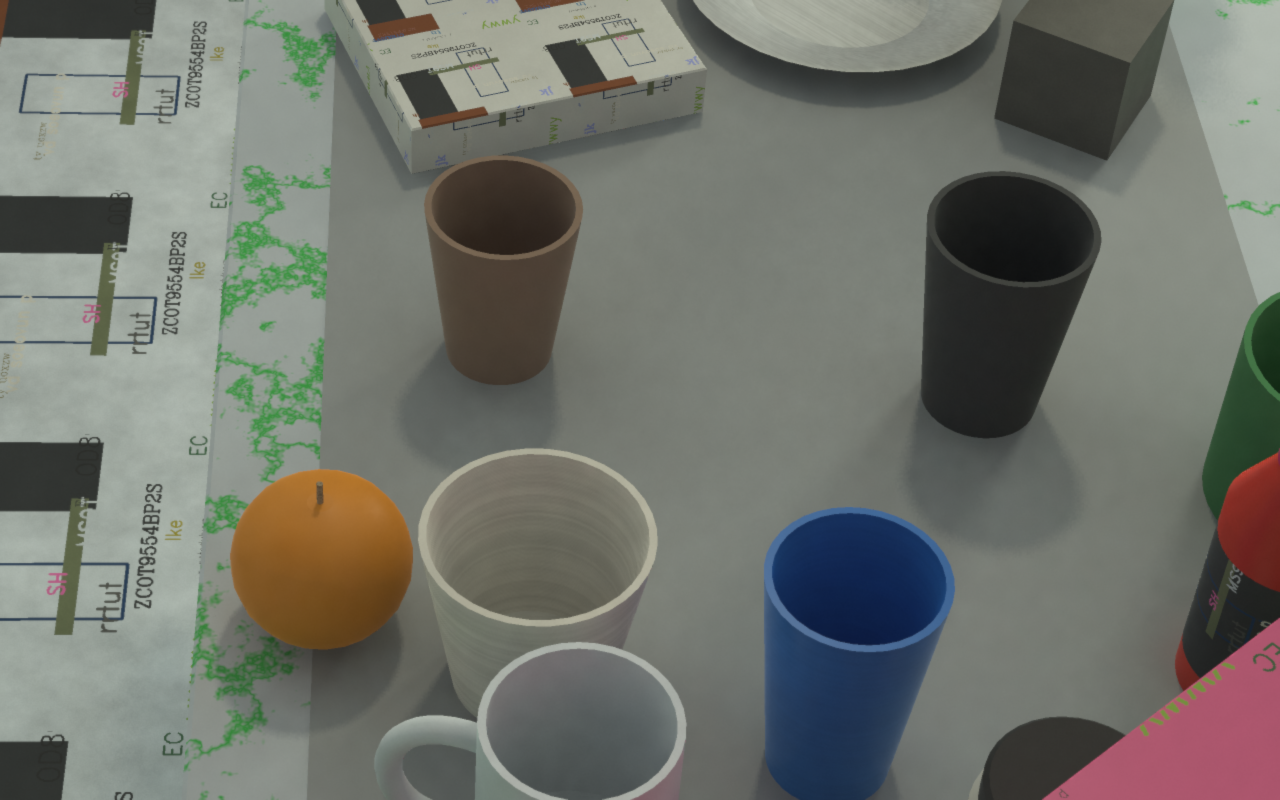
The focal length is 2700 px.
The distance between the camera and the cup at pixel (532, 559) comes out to 1.054 meters.
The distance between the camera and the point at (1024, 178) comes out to 1.131 meters.
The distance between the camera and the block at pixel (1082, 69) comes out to 1.271 meters.
